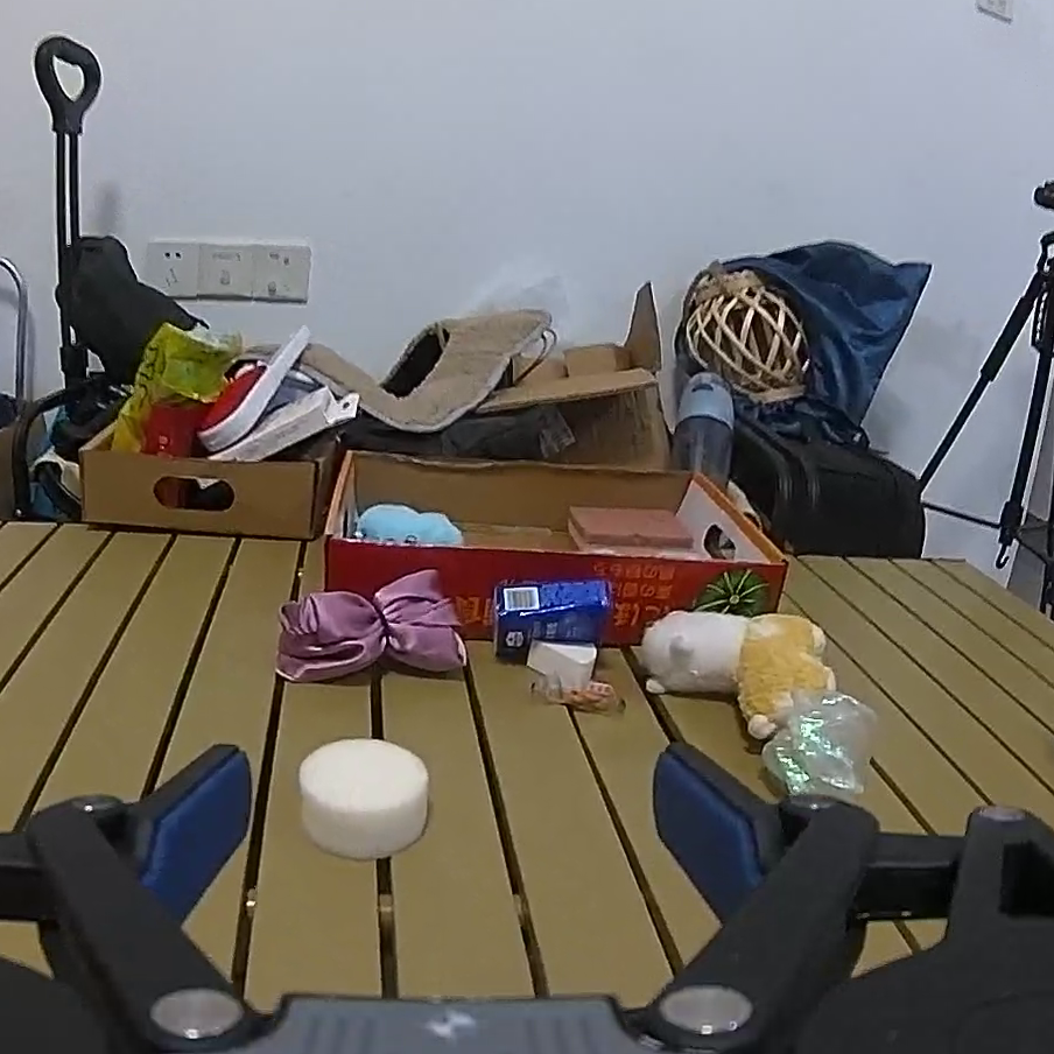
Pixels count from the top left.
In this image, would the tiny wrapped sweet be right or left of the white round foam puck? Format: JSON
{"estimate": "right"}
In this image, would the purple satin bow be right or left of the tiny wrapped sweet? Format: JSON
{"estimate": "left"}
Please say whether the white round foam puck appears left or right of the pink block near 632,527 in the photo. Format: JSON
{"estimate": "left"}
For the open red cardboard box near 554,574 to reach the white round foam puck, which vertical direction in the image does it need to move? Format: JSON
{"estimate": "down"}
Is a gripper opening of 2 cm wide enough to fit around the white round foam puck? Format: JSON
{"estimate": false}
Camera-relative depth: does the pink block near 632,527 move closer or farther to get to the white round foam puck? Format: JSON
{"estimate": "closer"}
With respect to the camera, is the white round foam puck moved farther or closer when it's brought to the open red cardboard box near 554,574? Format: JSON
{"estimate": "farther"}
